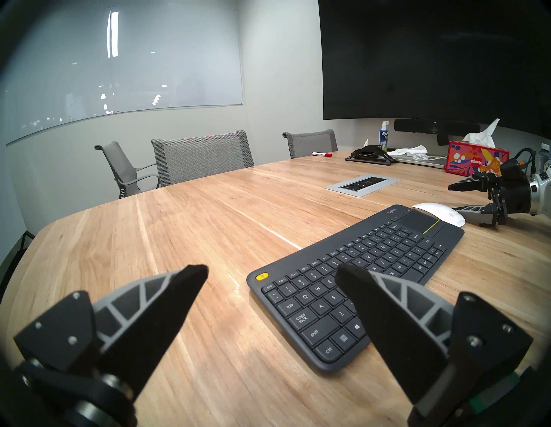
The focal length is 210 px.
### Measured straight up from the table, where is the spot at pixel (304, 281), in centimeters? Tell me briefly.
Its height is 2.0 cm.

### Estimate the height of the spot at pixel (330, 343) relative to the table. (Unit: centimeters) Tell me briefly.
Its height is 1.6 cm.

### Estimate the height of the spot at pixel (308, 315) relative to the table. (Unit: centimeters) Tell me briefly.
It's 1.7 cm up.

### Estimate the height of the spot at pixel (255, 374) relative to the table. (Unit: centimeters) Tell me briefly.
It's 0.0 cm up.

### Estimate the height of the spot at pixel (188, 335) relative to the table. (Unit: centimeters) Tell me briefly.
It's 0.0 cm up.

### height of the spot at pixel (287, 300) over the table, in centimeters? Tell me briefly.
Its height is 1.9 cm.

